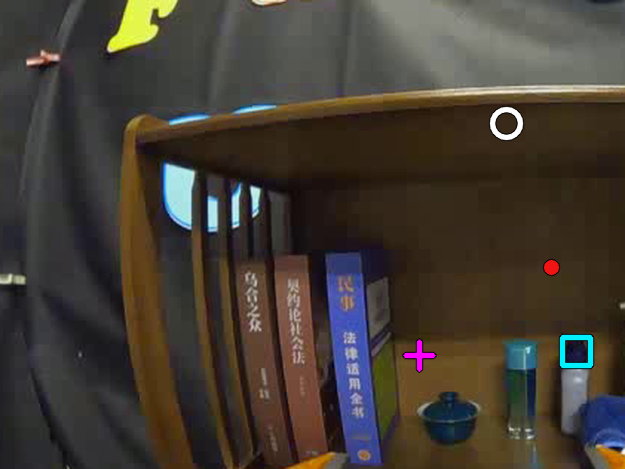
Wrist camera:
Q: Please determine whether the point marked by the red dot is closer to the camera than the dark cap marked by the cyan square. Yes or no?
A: no
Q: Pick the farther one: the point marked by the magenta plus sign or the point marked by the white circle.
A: the point marked by the magenta plus sign
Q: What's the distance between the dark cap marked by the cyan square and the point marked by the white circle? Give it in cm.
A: ~35.1 centimeters
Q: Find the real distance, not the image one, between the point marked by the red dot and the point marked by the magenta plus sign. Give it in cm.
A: ~22.5 centimeters
